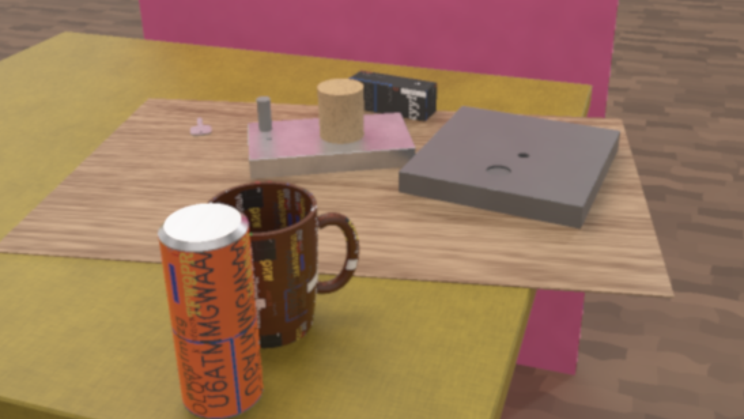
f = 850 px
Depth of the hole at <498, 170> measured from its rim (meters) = 0.003
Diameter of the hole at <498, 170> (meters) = 0.024
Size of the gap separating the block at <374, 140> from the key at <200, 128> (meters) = 0.050
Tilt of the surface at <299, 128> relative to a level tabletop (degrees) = 0
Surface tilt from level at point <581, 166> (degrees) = 0
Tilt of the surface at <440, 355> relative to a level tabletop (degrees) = 0
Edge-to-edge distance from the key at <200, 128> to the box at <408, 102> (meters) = 0.164
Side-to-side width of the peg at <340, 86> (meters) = 0.047
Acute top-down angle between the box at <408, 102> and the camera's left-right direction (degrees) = 27
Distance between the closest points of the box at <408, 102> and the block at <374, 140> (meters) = 0.033
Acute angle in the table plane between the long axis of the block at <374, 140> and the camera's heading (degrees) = 83
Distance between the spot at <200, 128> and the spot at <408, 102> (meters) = 0.237
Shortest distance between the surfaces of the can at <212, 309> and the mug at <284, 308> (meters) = 0.019
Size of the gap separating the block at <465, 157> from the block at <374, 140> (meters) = 0.007
